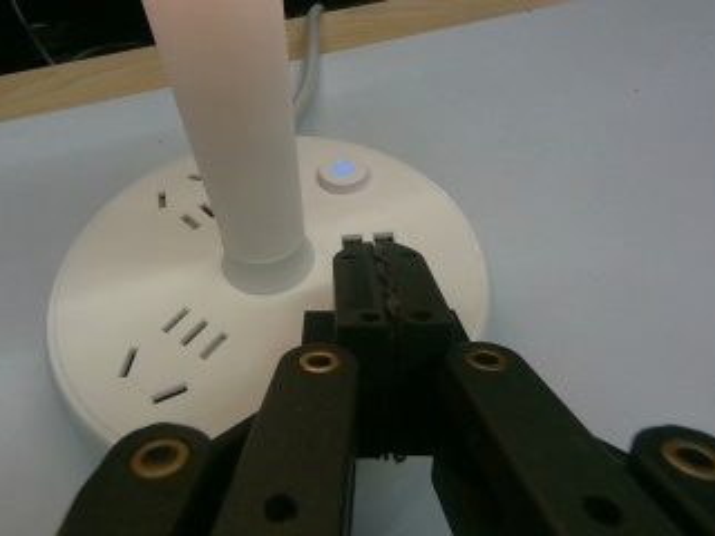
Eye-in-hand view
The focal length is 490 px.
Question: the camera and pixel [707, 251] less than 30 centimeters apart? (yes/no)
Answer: yes

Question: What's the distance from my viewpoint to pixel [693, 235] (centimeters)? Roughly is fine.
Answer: It's about 17 centimeters away.

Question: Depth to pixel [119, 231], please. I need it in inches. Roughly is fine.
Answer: Approximately 5 inches.

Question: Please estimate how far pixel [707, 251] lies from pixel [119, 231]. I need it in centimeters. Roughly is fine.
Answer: 19 centimeters

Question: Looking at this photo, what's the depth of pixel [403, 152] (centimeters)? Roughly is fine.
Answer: Its depth is about 20 centimeters.

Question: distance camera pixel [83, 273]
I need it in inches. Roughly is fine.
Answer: The camera is 5 inches from pixel [83, 273].

